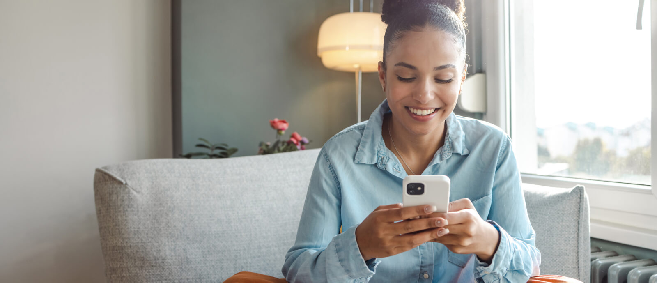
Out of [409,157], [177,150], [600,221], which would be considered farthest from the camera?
[177,150]

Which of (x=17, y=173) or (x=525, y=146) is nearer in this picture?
(x=525, y=146)

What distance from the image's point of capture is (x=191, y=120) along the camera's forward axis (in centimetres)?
208

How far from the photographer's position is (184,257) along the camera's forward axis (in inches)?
41.4

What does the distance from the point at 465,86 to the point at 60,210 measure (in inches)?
67.3

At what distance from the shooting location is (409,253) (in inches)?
33.0

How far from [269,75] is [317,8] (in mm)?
454

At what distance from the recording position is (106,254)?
3.37ft

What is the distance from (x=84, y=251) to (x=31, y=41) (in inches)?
35.6

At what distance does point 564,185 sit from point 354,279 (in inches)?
34.3

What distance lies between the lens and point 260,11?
2.23 m

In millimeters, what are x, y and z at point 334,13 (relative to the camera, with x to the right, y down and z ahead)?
(34, -675, 2348)

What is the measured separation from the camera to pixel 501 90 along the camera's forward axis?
4.62ft

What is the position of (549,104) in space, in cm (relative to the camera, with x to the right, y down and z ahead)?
(70, -12, 140)

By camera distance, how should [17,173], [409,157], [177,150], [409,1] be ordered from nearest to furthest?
1. [409,1]
2. [409,157]
3. [17,173]
4. [177,150]

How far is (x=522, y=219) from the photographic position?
795 mm

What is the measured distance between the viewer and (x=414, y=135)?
2.67 ft

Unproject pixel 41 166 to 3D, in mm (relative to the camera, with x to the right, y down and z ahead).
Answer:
(-1197, 103, 1854)

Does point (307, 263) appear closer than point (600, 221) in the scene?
Yes

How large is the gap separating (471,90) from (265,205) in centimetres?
67

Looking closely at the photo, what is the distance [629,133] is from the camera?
116 centimetres

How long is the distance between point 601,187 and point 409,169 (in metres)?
0.72

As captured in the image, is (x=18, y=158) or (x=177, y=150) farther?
(x=177, y=150)
